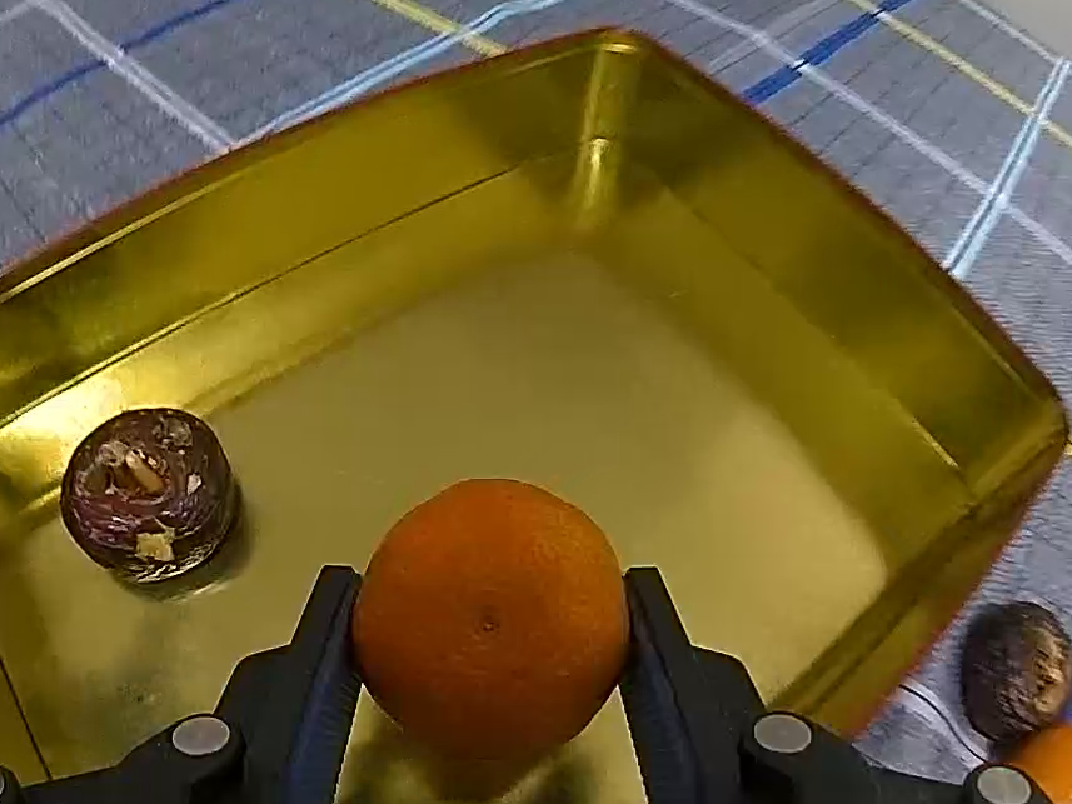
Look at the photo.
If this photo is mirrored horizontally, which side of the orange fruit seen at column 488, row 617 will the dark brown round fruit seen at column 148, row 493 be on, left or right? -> Right
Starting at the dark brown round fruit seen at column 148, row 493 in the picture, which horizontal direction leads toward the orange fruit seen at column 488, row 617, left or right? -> Right
